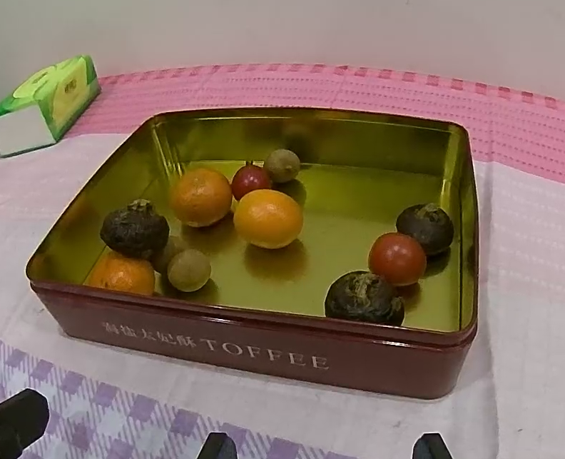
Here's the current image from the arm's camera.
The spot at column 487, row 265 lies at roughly 240 millimetres from the camera.
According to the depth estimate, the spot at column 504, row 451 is 158 millimetres from the camera.
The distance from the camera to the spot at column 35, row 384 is 218 millimetres.
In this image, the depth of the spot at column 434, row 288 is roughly 233 millimetres.
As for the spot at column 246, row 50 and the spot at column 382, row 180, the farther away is the spot at column 246, row 50.
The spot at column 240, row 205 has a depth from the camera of 259 millimetres.
